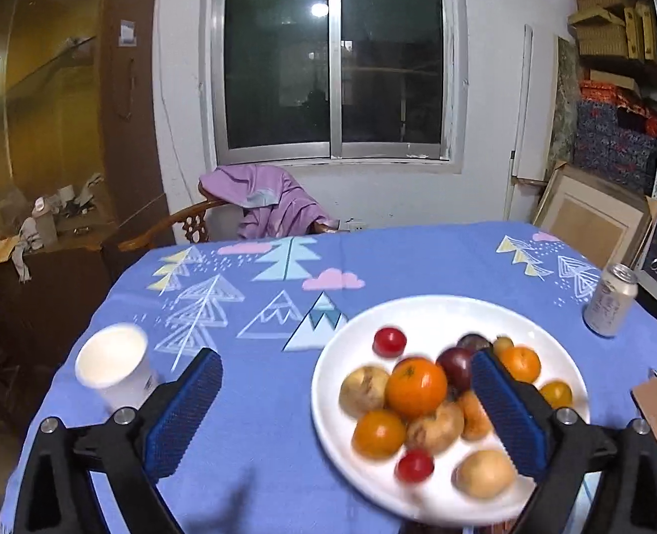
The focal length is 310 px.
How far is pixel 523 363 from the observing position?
0.746 feet

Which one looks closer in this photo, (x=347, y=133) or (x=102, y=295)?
(x=102, y=295)

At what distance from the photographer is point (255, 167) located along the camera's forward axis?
1.038m

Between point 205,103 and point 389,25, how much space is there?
0.907m

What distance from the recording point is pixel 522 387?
0.249 ft

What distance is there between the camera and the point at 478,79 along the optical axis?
109.3 cm

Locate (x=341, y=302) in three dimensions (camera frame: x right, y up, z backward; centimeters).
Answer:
(1.7, -4.6, -39.9)

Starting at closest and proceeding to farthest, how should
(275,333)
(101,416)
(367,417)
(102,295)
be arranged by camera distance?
(367,417) → (101,416) → (275,333) → (102,295)

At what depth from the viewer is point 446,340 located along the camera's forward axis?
314mm

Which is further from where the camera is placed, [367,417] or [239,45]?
[239,45]

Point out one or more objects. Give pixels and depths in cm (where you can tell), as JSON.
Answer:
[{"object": "dark red plum", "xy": [455, 362], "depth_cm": 22.0}, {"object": "drink can", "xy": [611, 300]}, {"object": "white plate", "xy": [430, 310], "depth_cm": 33.5}, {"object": "paper cup", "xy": [112, 370], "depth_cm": 19.4}, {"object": "large orange", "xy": [415, 386], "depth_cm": 19.7}]

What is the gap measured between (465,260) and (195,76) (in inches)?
49.56

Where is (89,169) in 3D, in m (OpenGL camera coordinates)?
(-0.884, 0.355, -0.839)

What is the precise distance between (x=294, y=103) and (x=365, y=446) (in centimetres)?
140.1

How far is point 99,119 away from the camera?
0.713 meters

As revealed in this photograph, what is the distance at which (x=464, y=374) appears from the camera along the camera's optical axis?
21.4 centimetres

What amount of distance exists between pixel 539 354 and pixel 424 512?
8.46 inches

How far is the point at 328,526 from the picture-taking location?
0.161 meters
